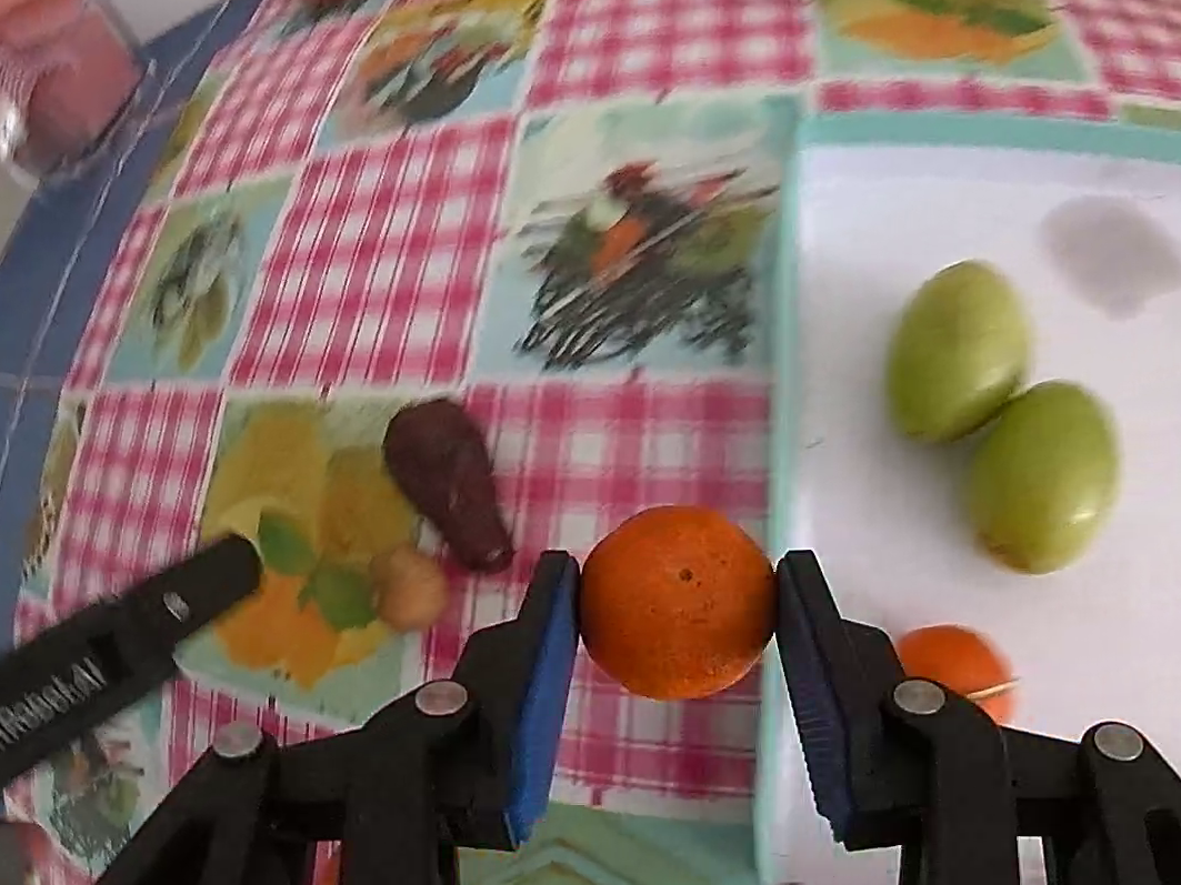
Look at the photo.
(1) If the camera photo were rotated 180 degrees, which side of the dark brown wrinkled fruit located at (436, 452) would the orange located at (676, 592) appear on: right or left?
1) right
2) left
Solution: 2) left
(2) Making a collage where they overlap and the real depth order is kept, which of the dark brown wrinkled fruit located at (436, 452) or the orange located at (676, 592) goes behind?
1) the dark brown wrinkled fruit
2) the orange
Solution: 1) the dark brown wrinkled fruit
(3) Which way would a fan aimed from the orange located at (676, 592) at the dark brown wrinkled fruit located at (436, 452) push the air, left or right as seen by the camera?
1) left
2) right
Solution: 1) left
